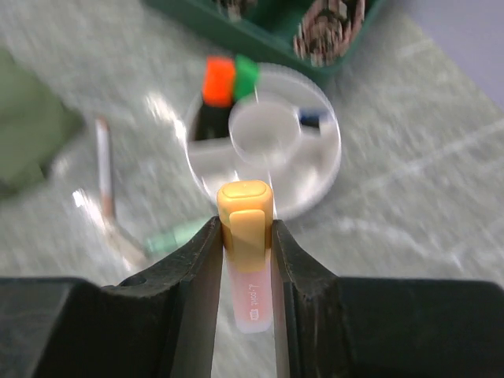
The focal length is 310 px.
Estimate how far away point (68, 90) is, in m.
0.394
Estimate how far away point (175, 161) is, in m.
0.383
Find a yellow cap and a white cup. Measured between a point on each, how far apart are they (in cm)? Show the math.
Yellow cap: at (244, 201), depth ~ 12.6 cm
White cup: at (264, 127), depth ~ 30.4 cm
Difference across the image ~ 6.5 cm
Depth difference = 30.4 - 12.6 = 17.8 cm
Straight-line distance = sqrt(difference across the image**2 + depth difference**2) = sqrt(6.5**2 + 17.8**2) = 18.9 cm
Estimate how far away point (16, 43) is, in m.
0.403
